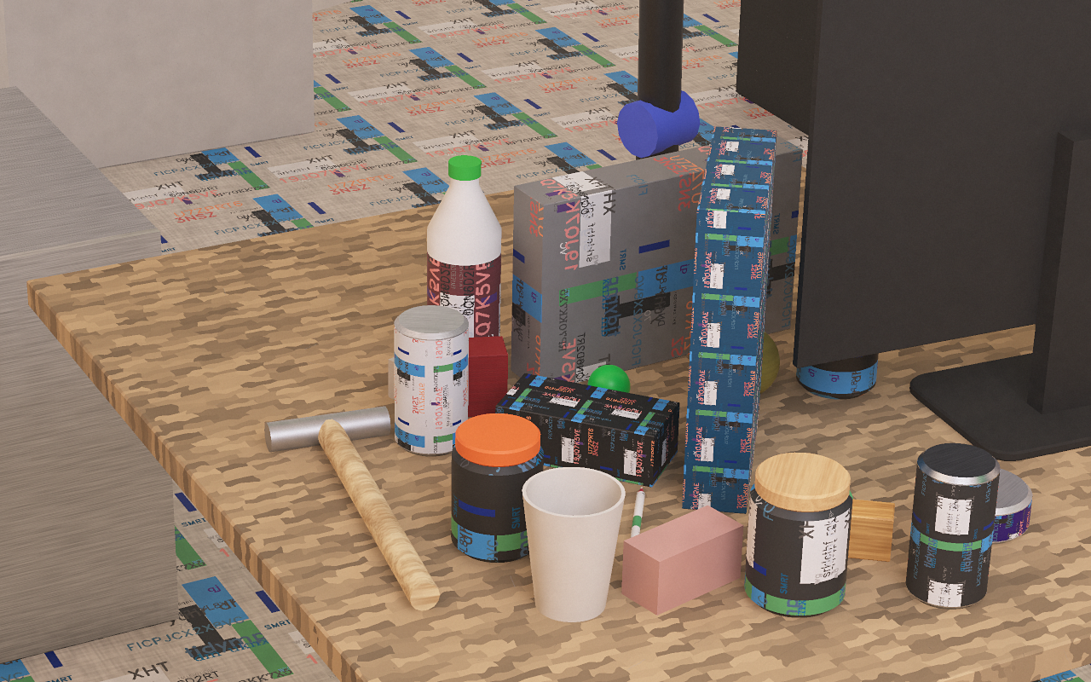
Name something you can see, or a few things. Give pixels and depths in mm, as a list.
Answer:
- can [430,378]: 2289 mm
- pen [637,513]: 2227 mm

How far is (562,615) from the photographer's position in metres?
2.080

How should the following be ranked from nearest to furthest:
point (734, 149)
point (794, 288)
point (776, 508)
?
point (776, 508), point (734, 149), point (794, 288)

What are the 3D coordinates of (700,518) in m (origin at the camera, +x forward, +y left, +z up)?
(2.136, -0.127, -0.146)

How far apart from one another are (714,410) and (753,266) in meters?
0.138

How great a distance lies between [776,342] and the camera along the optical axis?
255.2cm

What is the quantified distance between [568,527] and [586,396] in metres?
0.310

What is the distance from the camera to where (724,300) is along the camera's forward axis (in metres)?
2.160

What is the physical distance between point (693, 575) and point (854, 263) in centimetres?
34.2

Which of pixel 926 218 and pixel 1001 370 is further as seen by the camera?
pixel 1001 370

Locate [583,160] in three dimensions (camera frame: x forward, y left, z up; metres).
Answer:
(4.989, -0.073, 0.345)

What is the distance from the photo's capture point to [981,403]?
242.1 cm

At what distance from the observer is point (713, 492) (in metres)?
2.240

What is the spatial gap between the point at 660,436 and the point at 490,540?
8.44 inches

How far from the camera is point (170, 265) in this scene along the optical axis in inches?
105.74

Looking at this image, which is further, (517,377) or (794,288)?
(794,288)

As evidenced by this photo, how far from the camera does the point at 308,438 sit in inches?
91.49

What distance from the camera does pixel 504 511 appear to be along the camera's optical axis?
2.135 metres
